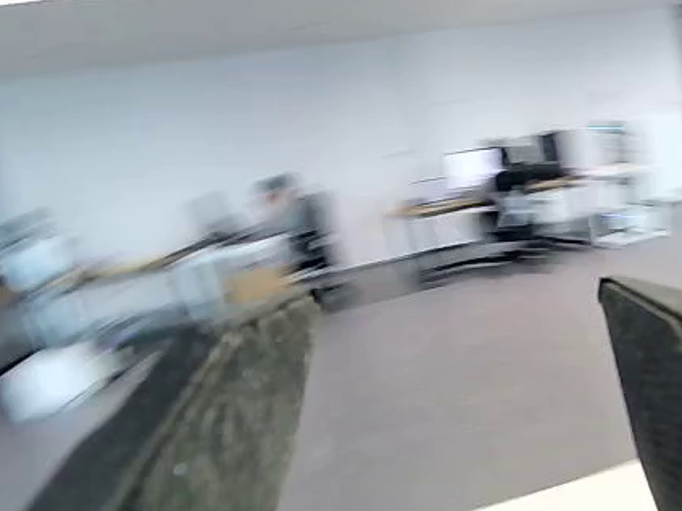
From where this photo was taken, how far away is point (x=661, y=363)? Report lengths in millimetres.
65
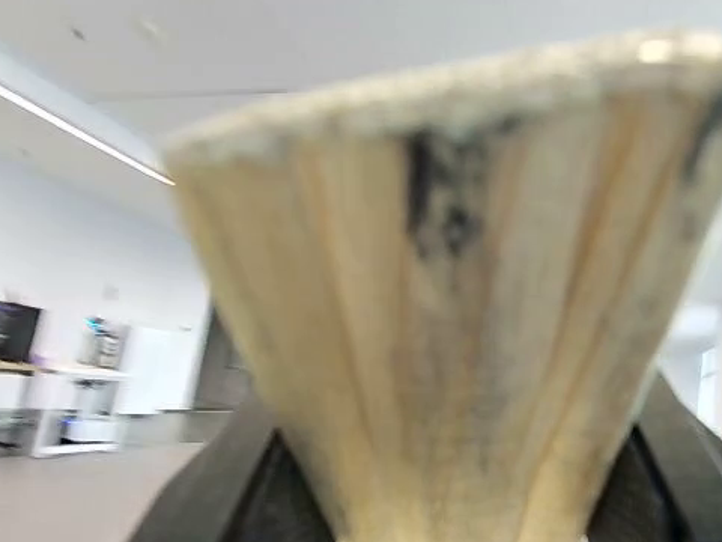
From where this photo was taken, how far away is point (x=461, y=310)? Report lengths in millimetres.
51
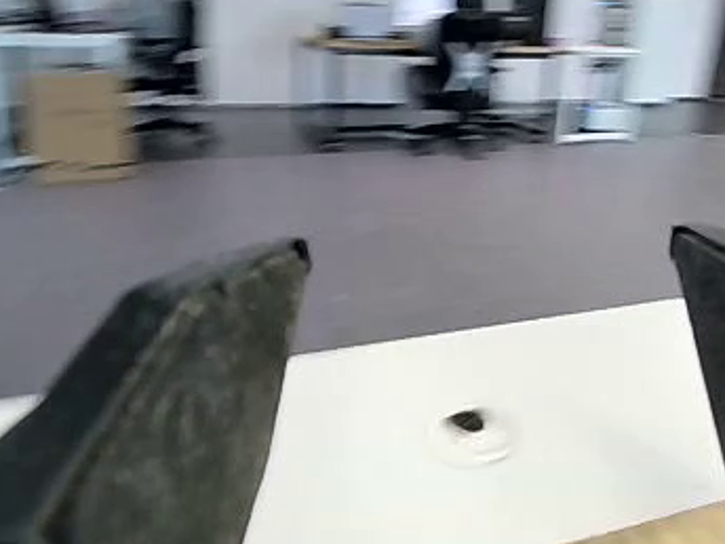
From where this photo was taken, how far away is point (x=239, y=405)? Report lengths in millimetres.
82
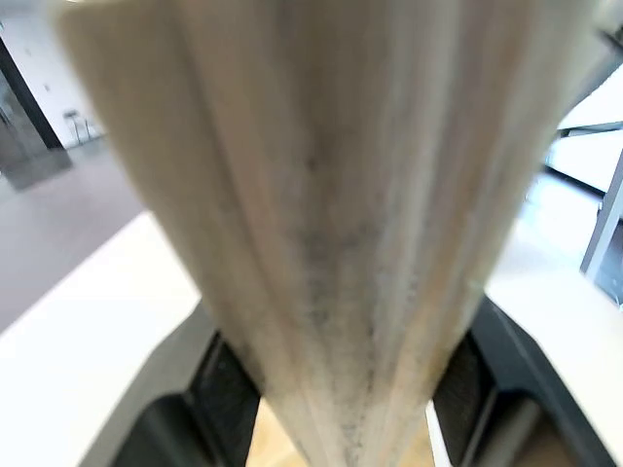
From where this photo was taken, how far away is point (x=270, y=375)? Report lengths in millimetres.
65
